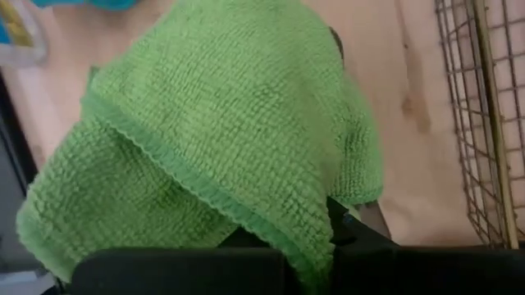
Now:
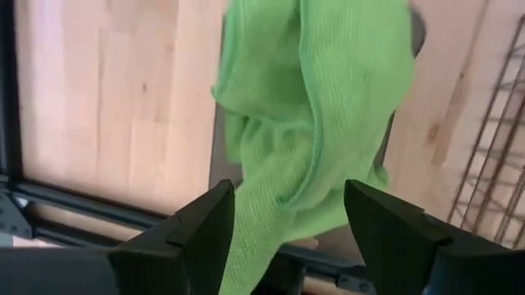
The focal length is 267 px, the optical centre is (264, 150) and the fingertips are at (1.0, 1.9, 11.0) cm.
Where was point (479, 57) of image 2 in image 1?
[412, 25]
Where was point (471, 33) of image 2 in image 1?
[395, 9]
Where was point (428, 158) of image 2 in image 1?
[415, 129]
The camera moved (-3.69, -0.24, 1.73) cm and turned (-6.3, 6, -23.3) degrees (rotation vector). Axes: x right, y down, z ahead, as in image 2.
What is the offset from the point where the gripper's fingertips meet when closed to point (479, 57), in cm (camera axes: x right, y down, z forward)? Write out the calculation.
Same point in image 1: (412, 25)
Lens distortion: small
Corrected for the turn = (412, 25) rotated by (6.3, -6, 23.3) degrees = (425, 61)
Parallax in x = 425 − 479 = -54 px
Pixels from centre = 425 − 264 = 161 px
Depth = (focal length × move right − pixels from centre × move ahead) ÷ parallax = (267 × (-3.69) − 161 × 1.73) ÷ (-54) = (-985.23 − 278.53) ÷ (-54) = -1263.76 ÷ (-54) = 23.4 cm
Right of the camera ≈ 19.1 cm
Down from the camera ≈ -8.2 cm
Offset = (right, down, depth) − fingertips = (19.1, -8.2, 23.4) − (1.0, 1.9, 11.0) = (18.1, -10.1, 12.4) cm
Between the fingers? no
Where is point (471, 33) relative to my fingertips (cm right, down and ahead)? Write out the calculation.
Same point in image 1: (395, 9)
Lens distortion: small
Corrected for the turn = (395, 9) rotated by (6.3, -6, 23.3) degrees = (418, 39)
Parallax in x = 418 − 471 = -53 px
Pixels from centre = 418 − 264 = 154 px
Depth = (focal length × move right − pixels from centre × move ahead) ÷ parallax = (267 × (-3.69) − 154 × 1.73) ÷ (-53) = (-985.23 − 266.42) ÷ (-53) = -1251.65 ÷ (-53) = 23.6 cm
Right of the camera ≈ 18.6 cm
Down from the camera ≈ -10.5 cm
Offset = (right, down, depth) − fingertips = (18.6, -10.5, 23.6) − (1.0, 1.9, 11.0) = (17.6, -12.4, 12.6) cm
Between the fingers? no
